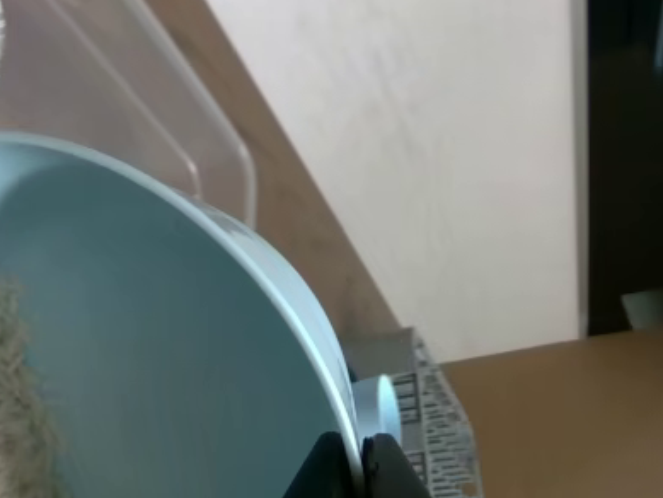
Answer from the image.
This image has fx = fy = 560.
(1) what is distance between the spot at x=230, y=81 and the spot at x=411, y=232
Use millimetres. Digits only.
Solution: 403
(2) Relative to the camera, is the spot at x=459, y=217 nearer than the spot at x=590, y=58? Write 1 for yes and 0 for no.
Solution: 0
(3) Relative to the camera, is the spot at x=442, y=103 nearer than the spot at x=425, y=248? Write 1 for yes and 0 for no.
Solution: 1
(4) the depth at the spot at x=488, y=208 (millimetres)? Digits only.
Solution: 829
